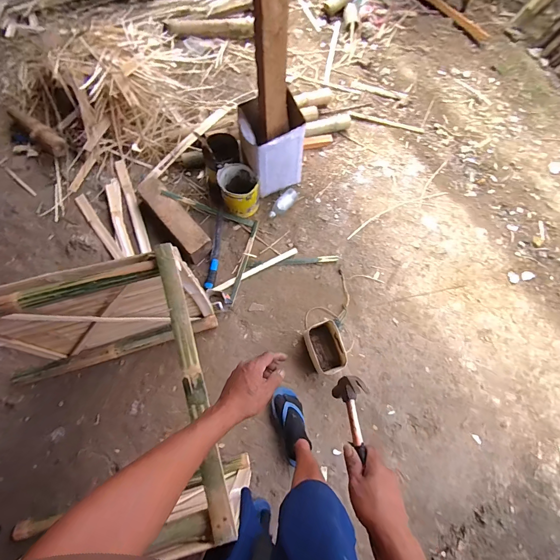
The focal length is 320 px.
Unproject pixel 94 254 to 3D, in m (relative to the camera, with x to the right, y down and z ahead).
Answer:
(-0.810, -0.112, 1.390)

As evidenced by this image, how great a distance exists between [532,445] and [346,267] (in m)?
1.04

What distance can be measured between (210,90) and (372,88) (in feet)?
3.15

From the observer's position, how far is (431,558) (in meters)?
1.15

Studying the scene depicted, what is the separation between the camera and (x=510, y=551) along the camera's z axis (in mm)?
1185

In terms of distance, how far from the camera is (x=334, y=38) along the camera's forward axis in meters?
2.13

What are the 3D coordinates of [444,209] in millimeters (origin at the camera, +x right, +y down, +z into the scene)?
(829, -357, 1609)

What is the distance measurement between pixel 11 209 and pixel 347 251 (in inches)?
60.81

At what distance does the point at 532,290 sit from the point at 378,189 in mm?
872

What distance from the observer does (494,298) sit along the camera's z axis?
1472 mm

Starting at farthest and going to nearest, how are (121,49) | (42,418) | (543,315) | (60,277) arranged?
(121,49)
(543,315)
(42,418)
(60,277)

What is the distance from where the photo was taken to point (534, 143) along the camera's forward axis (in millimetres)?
1857

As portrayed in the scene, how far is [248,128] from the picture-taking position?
4.193ft

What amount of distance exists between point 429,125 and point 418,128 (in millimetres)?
70

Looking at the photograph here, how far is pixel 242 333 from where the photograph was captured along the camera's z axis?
1.31m

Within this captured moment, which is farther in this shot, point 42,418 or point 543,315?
point 543,315

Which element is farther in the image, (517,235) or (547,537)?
(517,235)

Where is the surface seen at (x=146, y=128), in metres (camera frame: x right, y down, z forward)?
(-0.660, -0.746, 1.572)

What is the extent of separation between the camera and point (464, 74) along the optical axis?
2.05 metres

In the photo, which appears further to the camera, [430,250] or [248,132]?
[430,250]

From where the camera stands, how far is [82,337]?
1.12 meters

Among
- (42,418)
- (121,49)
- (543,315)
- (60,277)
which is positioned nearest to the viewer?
(60,277)

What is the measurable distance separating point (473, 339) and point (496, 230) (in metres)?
0.61
